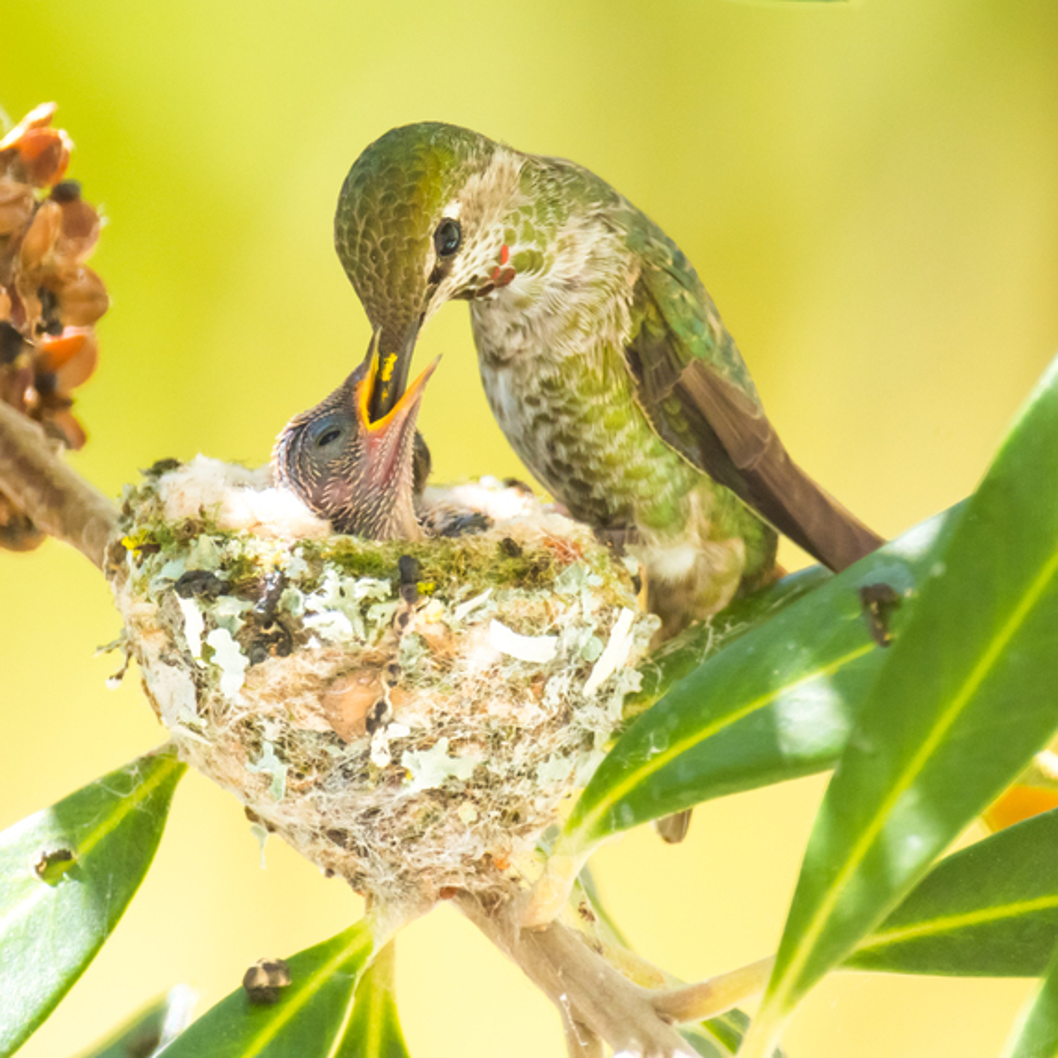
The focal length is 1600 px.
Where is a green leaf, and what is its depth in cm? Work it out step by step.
Position in the image: (756, 704)
Opposite edges: (559, 852), (953, 518)
Size in pixels = √((953 − 559)² + (852 − 518)²) = 517 px
Real size ≈ 4.0 cm
Distance = focal length × real size / size in pixels = 1600 × 4.0 / 517 = 12.4 cm
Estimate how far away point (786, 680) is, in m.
0.123
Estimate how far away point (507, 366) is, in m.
0.169
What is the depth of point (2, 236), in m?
0.137
